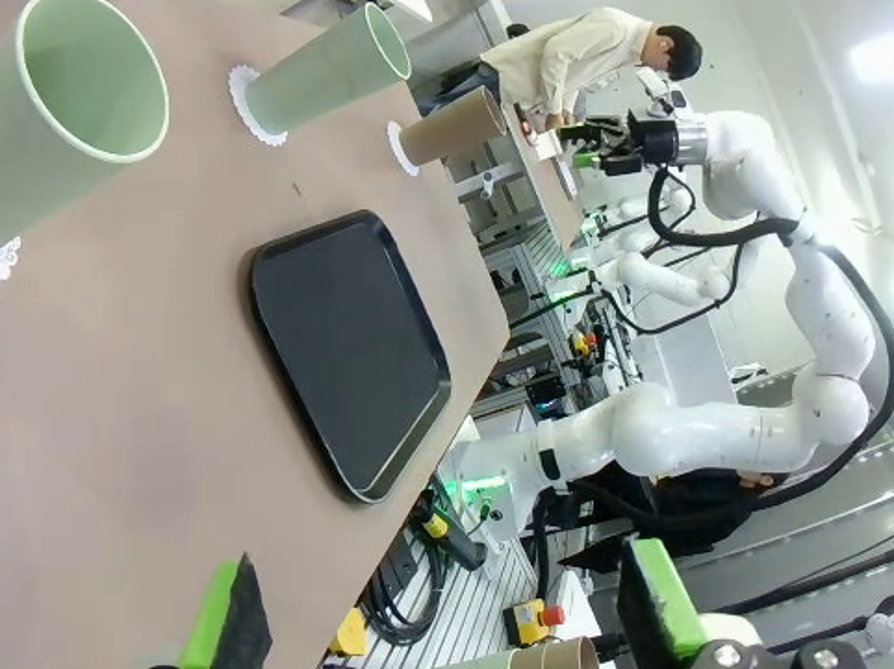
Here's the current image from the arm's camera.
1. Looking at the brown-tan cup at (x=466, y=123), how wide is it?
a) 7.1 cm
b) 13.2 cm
a)
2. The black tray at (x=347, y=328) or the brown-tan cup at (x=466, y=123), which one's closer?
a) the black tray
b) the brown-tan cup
a)
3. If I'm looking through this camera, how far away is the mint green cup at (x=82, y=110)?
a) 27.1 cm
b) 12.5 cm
a)
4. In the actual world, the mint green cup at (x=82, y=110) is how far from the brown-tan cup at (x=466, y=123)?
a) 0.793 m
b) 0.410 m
a)
